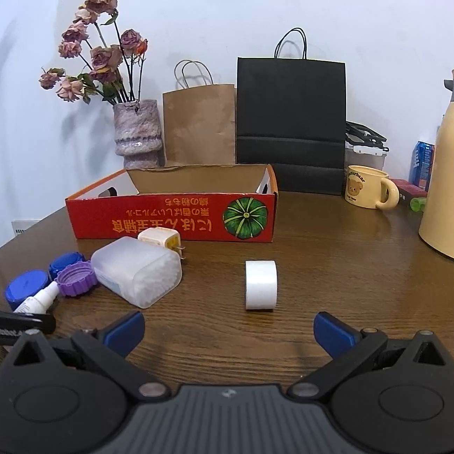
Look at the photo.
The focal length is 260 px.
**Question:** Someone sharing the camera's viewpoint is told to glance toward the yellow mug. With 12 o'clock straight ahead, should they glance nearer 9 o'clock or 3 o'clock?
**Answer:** 3 o'clock

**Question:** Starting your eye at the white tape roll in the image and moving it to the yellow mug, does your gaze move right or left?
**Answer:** right

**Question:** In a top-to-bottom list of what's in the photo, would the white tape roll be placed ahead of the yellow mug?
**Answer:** no

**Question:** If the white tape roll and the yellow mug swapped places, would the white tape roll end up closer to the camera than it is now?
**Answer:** no

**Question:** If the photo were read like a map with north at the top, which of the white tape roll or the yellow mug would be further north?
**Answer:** the yellow mug

